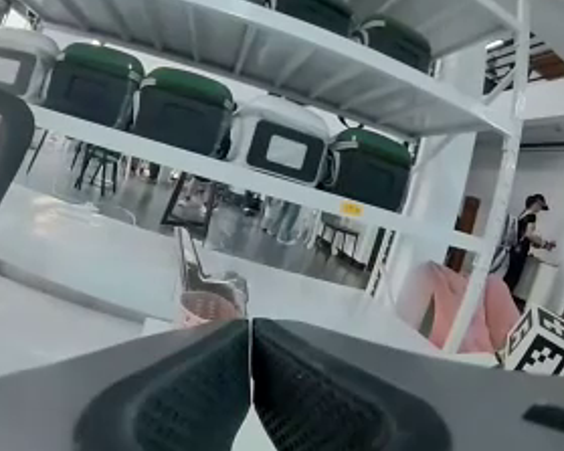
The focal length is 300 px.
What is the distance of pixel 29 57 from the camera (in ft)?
2.29

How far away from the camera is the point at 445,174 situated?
1483 millimetres

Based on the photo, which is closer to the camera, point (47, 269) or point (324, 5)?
point (47, 269)

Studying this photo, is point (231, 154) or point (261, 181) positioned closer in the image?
point (261, 181)

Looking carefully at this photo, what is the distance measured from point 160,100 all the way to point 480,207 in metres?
5.41

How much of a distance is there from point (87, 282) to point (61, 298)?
0.271ft

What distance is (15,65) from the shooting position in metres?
0.69

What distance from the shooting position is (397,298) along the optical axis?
1552mm

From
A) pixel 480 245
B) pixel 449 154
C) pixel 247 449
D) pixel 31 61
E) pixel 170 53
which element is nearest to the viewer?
pixel 247 449

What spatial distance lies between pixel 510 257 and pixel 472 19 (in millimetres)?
4355

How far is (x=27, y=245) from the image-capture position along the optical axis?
0.74 meters

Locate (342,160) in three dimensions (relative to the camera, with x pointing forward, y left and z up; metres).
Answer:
(0.981, -0.200, 0.208)

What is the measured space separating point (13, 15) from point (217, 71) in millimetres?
5715

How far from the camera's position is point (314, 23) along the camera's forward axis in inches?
33.50

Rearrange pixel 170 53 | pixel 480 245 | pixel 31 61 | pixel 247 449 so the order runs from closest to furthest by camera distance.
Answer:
pixel 247 449, pixel 31 61, pixel 480 245, pixel 170 53

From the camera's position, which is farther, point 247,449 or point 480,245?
point 480,245

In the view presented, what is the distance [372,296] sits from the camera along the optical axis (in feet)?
5.43

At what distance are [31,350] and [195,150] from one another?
0.67m

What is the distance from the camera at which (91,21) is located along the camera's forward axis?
0.93 m

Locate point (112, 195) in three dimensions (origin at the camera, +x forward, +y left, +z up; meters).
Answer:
(3.489, 2.121, 0.332)

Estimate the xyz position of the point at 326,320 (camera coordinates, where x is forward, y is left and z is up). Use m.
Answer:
(1.094, -0.159, -0.339)

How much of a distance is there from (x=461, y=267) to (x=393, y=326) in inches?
171.29

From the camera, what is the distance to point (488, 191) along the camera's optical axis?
4690mm
